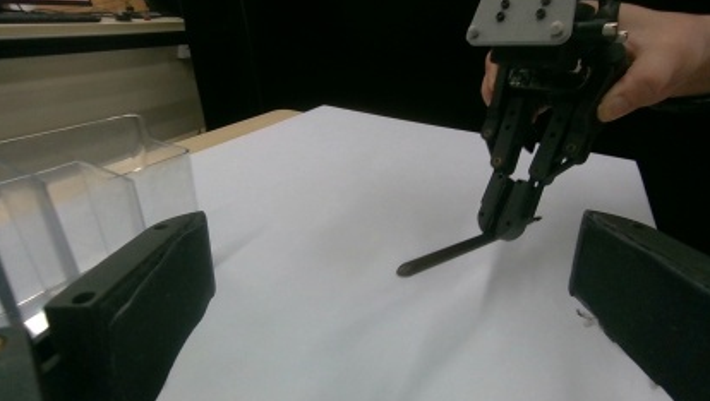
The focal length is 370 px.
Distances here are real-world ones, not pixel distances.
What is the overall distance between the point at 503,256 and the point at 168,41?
4.257ft

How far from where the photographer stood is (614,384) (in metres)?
0.203

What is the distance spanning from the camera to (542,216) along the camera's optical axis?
0.361 meters

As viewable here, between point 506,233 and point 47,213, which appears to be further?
point 506,233

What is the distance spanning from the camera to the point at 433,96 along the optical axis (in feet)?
3.931

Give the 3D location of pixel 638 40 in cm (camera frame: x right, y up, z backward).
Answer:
(16.4, 9.3, -21.4)

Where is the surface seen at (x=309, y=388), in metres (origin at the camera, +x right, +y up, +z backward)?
(-0.024, -0.098, -0.193)

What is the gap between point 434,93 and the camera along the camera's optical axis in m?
1.189

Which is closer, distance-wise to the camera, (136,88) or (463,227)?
(463,227)

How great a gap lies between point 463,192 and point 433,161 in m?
0.087

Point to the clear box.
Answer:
(93,182)

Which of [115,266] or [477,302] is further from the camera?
[477,302]

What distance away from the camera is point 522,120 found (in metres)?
0.245

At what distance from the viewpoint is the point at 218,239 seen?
307mm

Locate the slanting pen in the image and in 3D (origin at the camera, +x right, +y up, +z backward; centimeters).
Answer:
(445, 252), at (5.0, -2.9, -20.8)

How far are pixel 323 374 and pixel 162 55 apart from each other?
180.0 centimetres

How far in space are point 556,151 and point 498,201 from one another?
0.147ft

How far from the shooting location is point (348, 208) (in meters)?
0.362

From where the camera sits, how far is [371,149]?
505mm
